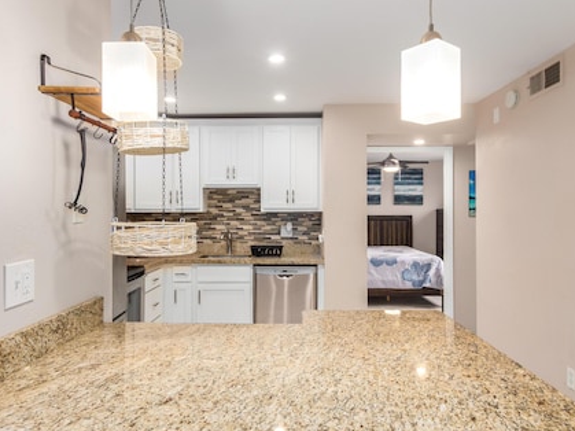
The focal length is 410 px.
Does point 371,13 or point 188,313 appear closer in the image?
point 371,13

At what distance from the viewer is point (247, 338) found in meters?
1.37

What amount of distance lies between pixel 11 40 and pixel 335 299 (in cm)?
345

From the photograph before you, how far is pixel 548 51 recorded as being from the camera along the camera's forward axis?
2659 millimetres

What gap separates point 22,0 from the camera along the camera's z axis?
1.14 meters

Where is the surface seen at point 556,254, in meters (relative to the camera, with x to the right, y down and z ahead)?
(1.75, 0.25, 2.73)

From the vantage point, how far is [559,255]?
2.70 m

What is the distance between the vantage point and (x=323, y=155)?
4.14m

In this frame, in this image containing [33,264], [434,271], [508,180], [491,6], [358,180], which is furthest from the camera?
[434,271]

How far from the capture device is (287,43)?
2.47 meters

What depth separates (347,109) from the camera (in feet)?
13.2

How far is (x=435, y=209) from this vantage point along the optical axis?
7.97 m

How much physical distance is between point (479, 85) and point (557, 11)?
131cm

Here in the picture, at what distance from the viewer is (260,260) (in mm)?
4116

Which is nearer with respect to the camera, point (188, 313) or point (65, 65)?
point (65, 65)

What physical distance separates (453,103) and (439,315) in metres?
0.96

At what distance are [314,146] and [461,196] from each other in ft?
6.37

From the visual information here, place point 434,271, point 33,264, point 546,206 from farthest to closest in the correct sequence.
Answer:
point 434,271 > point 546,206 > point 33,264

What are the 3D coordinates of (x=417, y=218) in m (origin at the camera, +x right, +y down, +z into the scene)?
(2.52, 0.06, 8.01)

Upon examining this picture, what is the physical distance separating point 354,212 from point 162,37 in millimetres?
2951

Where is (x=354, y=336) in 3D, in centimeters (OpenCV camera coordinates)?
(22, 41, 140)

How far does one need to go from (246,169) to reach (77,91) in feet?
10.6

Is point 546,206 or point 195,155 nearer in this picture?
point 546,206
